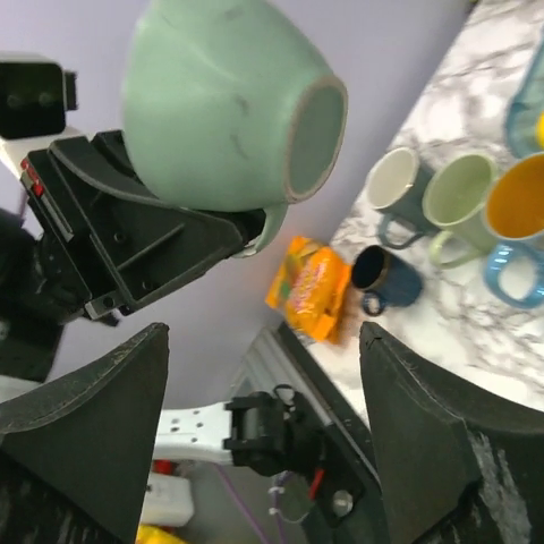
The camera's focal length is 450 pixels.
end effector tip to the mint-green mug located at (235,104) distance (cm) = 7.7
